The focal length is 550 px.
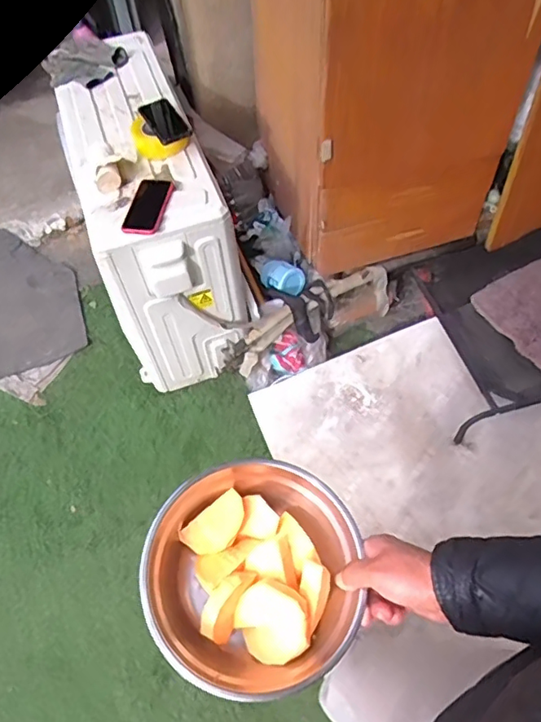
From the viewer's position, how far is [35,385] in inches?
68.35

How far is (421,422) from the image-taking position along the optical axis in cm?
156.4

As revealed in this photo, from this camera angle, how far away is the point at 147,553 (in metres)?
0.533

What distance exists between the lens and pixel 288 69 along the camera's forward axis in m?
1.373

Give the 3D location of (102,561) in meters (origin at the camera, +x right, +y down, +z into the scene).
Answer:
(-0.439, 0.525, 1.443)

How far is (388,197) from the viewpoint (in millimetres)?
1543

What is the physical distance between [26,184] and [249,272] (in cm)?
114.5

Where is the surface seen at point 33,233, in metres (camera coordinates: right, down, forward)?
(-0.909, -0.490, 2.122)

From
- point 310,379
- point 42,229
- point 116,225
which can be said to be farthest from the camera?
point 42,229

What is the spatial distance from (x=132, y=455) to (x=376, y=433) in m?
0.702

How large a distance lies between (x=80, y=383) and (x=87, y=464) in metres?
0.291

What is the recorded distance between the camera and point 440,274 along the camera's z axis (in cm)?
179.8

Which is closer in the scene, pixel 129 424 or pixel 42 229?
pixel 129 424

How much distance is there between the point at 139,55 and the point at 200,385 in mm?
969

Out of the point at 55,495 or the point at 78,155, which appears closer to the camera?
the point at 78,155

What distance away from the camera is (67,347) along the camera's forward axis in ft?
5.895

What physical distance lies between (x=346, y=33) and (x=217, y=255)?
0.544m

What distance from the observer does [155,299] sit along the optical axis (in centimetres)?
132.8

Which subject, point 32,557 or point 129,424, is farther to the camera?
point 129,424

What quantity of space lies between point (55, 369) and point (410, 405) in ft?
3.627

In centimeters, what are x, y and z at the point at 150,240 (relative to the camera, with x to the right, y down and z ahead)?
(-26.0, -26.0, 119.5)

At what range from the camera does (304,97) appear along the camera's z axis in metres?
1.354

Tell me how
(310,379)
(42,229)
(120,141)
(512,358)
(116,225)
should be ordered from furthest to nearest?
(42,229), (310,379), (512,358), (120,141), (116,225)
